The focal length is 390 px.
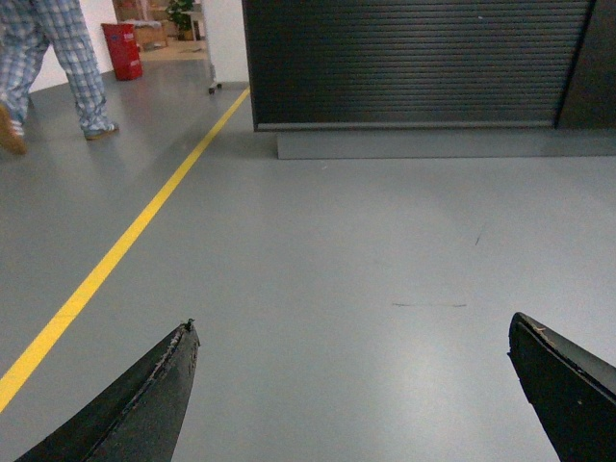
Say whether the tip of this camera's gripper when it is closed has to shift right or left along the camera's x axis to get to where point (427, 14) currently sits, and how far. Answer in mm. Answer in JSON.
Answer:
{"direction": "right", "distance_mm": 412}

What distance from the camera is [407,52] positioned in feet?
5.016

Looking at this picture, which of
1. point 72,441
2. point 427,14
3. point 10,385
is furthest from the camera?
point 427,14

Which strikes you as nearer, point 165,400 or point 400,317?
point 165,400

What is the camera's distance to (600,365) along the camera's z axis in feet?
0.251

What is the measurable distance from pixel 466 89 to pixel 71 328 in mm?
1615

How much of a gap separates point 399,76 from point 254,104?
62.1 centimetres

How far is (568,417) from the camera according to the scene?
0.079 meters

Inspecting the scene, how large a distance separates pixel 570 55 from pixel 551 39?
103mm

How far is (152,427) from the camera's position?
3.06 inches

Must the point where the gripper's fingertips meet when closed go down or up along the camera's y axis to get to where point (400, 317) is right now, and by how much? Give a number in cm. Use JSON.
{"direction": "down", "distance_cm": 16.6}

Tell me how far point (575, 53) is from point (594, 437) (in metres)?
1.892

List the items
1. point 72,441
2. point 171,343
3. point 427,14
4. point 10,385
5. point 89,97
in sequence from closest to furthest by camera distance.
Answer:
point 72,441 → point 171,343 → point 10,385 → point 427,14 → point 89,97

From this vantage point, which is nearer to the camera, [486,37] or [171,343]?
[171,343]

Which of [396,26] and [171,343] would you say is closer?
[171,343]

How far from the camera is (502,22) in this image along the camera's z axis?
1461mm

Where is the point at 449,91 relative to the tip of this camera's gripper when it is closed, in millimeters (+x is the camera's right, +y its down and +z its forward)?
(539, -635, 1498)

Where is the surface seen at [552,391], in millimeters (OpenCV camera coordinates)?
(51, 33, 82)

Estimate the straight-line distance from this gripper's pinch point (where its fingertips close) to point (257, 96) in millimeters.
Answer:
1682

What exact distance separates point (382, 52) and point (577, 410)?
1.664 m

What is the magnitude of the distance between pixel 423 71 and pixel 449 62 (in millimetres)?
106

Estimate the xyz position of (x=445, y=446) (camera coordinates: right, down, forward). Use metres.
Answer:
(0.219, 0.356, 0.654)

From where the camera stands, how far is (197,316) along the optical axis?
0.945 m

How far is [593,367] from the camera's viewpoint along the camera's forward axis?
0.249 feet

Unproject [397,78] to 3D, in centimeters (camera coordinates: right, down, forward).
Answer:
(33.1, -66.0, 157.9)

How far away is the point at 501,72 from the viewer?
5.100 ft

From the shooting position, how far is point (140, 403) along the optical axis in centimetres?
7.3
